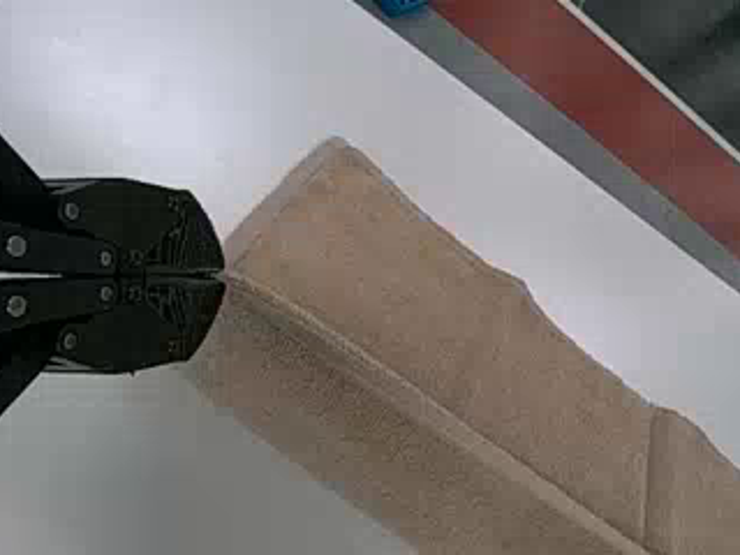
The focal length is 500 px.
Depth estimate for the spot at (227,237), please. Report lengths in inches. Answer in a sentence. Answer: The spot at (227,237) has a depth from the camera of 12.8 in.
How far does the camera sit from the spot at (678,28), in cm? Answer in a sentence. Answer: The estimated depth of the spot at (678,28) from the camera is 325.3 cm.
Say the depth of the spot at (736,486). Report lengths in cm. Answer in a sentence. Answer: Relative to the camera, the spot at (736,486) sits at a depth of 43.7 cm.
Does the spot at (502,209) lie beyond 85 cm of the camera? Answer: No
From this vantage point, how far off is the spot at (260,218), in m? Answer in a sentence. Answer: The distance from the camera to the spot at (260,218) is 0.337 m.
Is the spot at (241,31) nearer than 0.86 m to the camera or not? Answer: Yes
